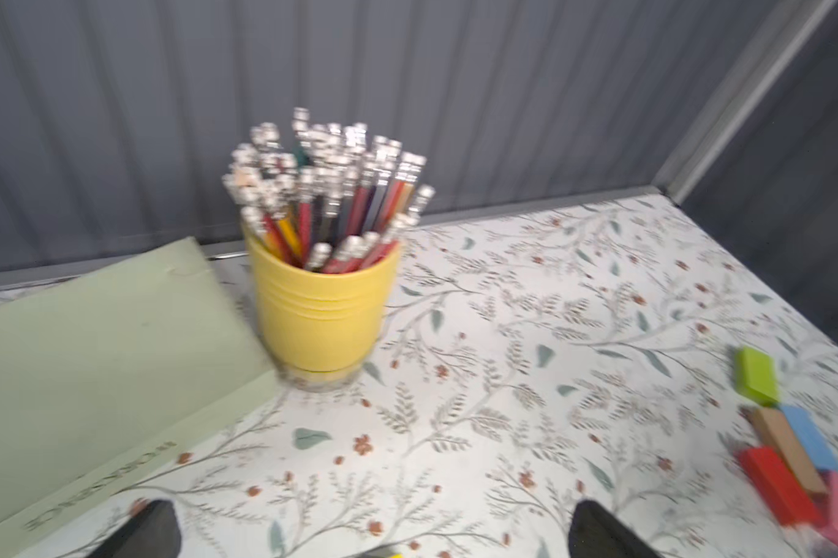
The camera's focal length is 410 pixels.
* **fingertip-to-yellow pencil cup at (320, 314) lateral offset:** 3.5 cm to the left.
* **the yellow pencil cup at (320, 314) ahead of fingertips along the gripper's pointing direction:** 18.6 cm.
